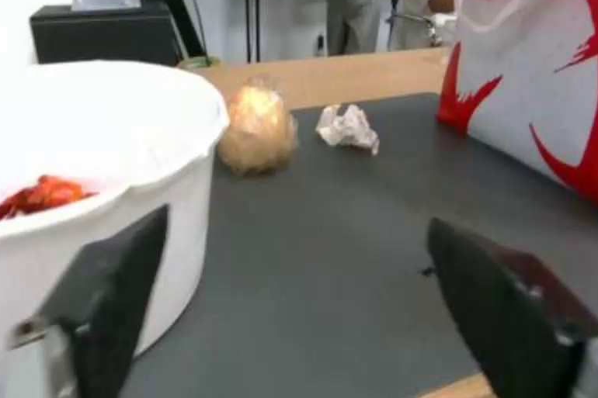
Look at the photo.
(1) Determine whether the small crumpled white tissue located at (349, 127) is narrower than 2cm. (yes/no)
Solution: No.
(2) What is the real-world size of the small crumpled white tissue located at (349, 127) at its longest? Round it. Tell me briefly.
Solution: 7cm, roughly.
